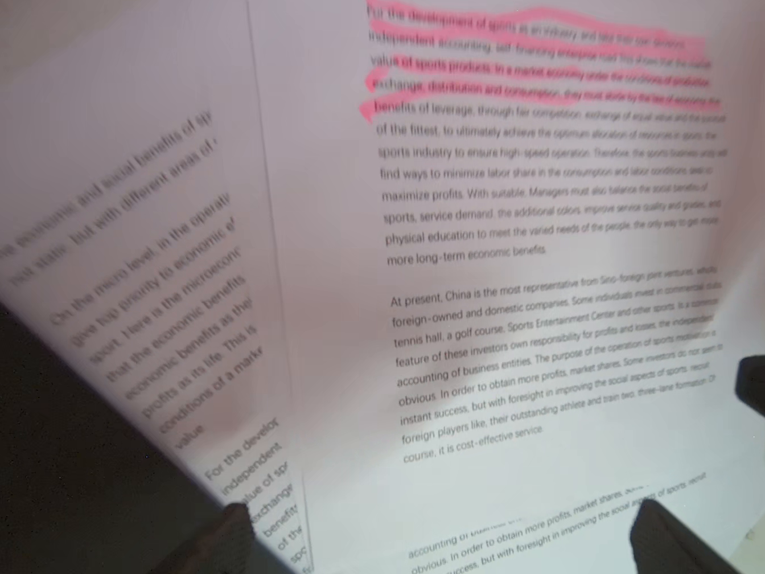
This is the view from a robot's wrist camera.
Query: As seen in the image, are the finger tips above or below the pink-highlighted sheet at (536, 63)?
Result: Below
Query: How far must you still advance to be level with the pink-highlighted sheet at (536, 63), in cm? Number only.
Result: 9.4
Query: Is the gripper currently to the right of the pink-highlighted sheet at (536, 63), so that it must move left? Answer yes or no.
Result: No
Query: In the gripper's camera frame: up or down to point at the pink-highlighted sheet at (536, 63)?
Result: up
